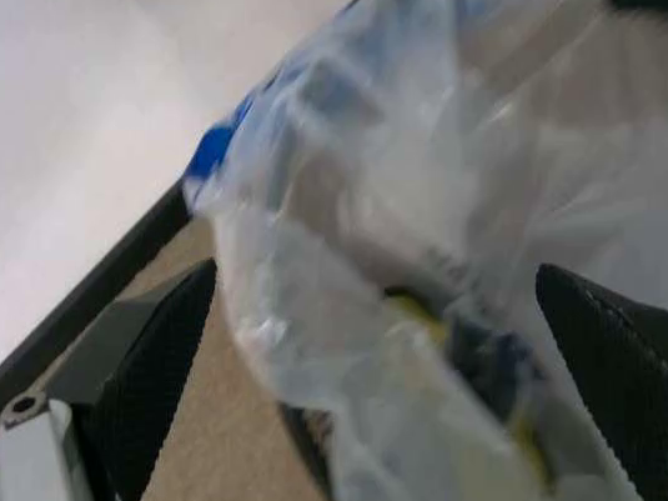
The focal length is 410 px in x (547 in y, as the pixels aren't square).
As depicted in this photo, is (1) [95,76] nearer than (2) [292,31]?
Yes

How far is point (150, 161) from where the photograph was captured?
17.94 inches

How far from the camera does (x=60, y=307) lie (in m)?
0.500

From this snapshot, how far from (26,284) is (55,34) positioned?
23.1 centimetres

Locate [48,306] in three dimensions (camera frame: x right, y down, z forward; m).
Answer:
(-0.344, 0.051, 0.489)

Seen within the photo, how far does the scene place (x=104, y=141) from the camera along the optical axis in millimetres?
406

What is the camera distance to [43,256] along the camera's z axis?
443 mm

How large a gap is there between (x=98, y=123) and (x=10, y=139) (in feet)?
0.223

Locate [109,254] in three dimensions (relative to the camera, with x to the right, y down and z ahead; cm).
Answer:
(-27.3, 0.4, 49.6)

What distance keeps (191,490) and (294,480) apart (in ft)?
0.381

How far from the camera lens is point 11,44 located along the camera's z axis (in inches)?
12.39

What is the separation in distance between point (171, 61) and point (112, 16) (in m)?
0.062

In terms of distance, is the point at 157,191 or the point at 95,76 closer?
the point at 95,76

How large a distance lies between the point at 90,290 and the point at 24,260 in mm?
84

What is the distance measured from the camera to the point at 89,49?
0.350 metres

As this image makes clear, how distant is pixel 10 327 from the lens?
0.472m

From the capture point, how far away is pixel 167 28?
1.246 feet

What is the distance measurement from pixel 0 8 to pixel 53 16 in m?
0.031

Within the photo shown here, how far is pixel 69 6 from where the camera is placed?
1.061 ft

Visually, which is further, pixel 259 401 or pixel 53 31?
pixel 259 401

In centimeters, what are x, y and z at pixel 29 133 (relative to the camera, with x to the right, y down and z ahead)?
(-26.5, -7.6, 35.9)
